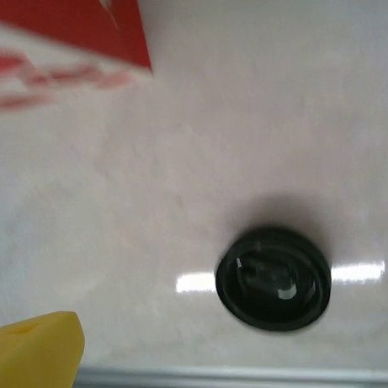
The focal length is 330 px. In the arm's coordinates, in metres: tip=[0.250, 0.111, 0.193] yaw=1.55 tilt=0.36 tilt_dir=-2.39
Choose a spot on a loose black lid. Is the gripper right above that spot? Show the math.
Loose black lid: at (272, 279)
Spot straight below the gripper: (303, 201)
Gap right in the picture ≈ -0.024 m
Gap up in the picture ≈ -0.065 m
Picture right, in the arm's axes = (cos(yaw), sin(yaw)) = (cos(1.55), sin(1.55)) = (0.021, 1.000)
Picture up, in the arm's axes = (-sin(yaw), cos(yaw)) = (-1.000, 0.021)
Move = gap right · picture right + gap up · picture up = -0.024 · (0.021, 1.000) + (-0.065) · (-1.000, 0.021) = (0.064, -0.025) m
Goal = tip + move = (0.250, 0.111) + (0.064, -0.025) = (0.314, 0.086) m
Distance to move = √(0.064² + (-0.025)²) = 0.069 m
Lined up (within 0.02 m)? 0.069 ≥ 0.02, so no
